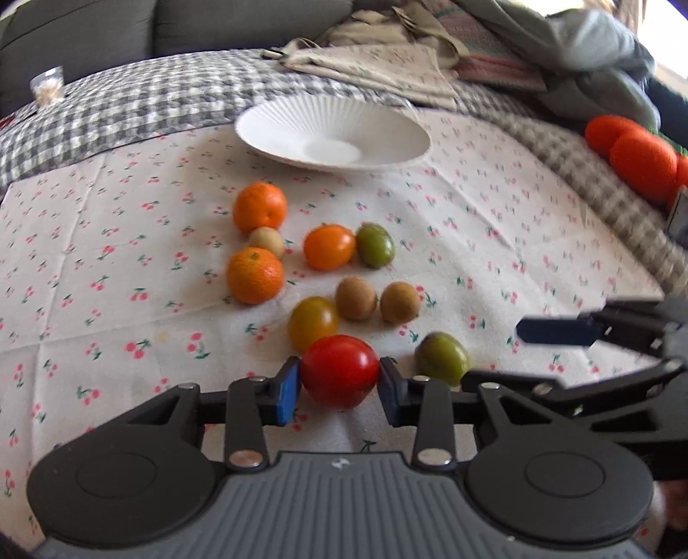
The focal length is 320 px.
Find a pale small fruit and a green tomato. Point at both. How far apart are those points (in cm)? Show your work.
Pale small fruit: pixel (268, 239), depth ≈ 21.7 cm
Green tomato: pixel (373, 241), depth ≈ 22.7 cm
Difference across the image ≈ 7.4 cm
Depth difference = 22.7 − 21.7 = 1.0 cm
Distance = √(difference across the image² + depth difference²) = √(7.4² + 1.0²) = 7.5 cm
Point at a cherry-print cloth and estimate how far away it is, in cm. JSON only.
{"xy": [118, 307], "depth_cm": 18.8}
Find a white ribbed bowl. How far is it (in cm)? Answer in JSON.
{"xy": [318, 133], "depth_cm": 36.7}
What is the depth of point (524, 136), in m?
0.43
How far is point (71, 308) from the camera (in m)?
0.18
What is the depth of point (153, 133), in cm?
34.1
